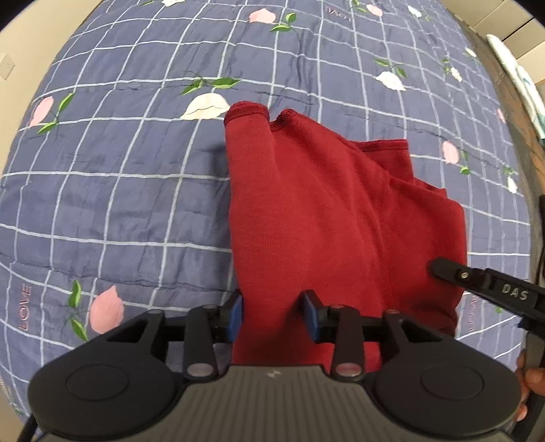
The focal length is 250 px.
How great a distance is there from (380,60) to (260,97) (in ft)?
0.80

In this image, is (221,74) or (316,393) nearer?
(316,393)

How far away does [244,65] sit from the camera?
258 mm

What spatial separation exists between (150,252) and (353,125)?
26.8cm

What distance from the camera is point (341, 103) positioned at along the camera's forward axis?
11.16 inches

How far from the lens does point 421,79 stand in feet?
1.06

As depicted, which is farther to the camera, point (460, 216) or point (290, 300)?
point (460, 216)

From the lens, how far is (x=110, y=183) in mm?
208

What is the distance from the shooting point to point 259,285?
5.59 inches

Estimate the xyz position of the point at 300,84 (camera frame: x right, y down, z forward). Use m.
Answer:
(0.032, -0.188, 0.273)

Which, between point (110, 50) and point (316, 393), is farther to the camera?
point (110, 50)

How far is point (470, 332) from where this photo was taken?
27.8 cm

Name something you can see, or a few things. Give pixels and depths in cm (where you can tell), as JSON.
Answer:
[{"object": "blue checked bedspread", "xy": [119, 190], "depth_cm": 21.0}, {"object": "dark red knit garment", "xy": [317, 204]}]

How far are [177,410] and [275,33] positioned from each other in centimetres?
40.5

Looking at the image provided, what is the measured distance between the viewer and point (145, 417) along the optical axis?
0.04 meters

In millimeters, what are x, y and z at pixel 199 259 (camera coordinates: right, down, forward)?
(-68, 21, 222)

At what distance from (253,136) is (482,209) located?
0.38 m

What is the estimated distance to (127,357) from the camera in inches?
2.31
